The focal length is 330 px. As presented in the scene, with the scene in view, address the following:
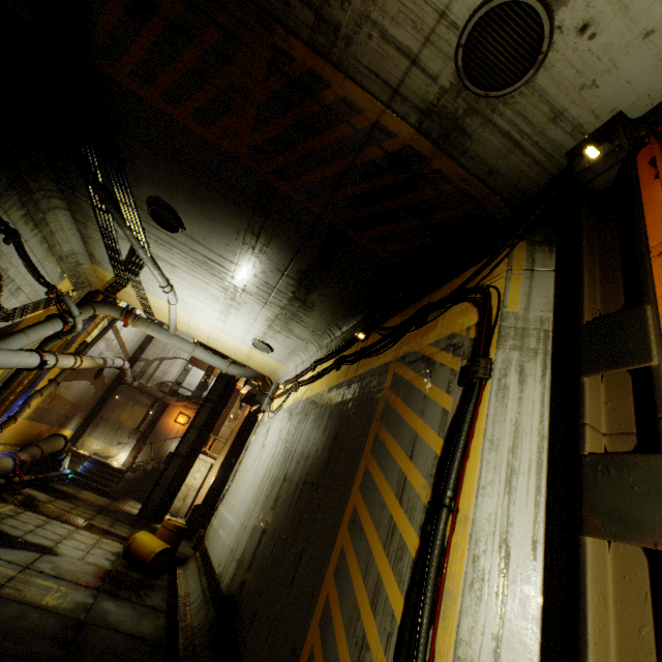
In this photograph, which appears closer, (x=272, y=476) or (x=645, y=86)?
(x=645, y=86)

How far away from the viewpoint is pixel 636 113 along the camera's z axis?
3238 millimetres

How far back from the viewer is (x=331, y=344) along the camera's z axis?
30.2ft

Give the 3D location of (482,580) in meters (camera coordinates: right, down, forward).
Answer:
(1.09, 1.79, 2.37)

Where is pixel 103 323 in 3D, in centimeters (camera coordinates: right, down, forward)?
(-1085, -37, 1581)

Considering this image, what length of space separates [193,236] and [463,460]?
726 cm

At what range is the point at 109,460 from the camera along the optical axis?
68.8 feet

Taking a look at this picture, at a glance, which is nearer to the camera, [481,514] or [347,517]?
[481,514]

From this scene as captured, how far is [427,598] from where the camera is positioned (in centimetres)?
253

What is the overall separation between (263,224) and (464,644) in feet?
21.0

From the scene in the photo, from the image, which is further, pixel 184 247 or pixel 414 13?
pixel 184 247

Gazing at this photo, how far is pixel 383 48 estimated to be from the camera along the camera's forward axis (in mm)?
3523

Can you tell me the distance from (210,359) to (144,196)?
816 centimetres

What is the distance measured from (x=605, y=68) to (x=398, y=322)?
3907 mm

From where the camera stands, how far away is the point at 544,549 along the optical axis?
237 centimetres

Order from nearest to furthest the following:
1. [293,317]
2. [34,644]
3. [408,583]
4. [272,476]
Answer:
[408,583], [34,644], [272,476], [293,317]

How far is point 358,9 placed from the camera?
3.34m

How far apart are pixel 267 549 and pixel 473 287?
5.63 meters

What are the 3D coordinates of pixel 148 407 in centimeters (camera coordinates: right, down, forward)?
(-1257, 524, 2280)

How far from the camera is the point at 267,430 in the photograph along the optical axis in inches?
436

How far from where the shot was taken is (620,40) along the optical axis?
2891 millimetres

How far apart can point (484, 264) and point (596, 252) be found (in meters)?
1.27

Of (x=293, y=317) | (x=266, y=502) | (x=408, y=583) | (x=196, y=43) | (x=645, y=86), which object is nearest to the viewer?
(x=408, y=583)
